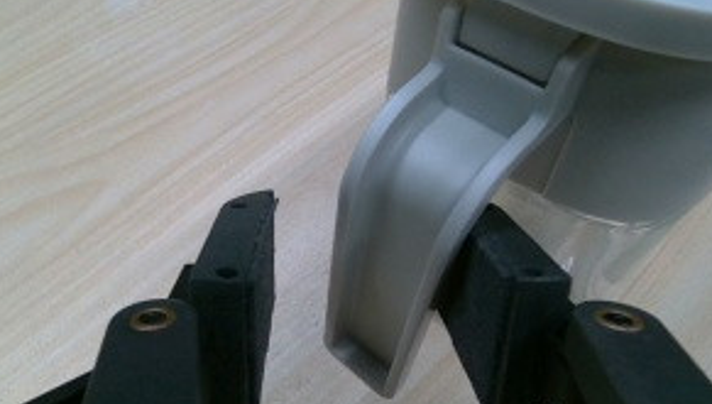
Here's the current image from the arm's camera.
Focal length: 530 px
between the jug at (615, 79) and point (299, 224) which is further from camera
point (299, 224)
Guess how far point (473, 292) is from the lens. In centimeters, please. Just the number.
8.8
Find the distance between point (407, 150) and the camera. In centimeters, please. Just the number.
9.0
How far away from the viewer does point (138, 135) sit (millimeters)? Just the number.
210
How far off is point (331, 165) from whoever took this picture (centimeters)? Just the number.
20.4
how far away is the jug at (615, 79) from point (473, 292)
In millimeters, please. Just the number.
39
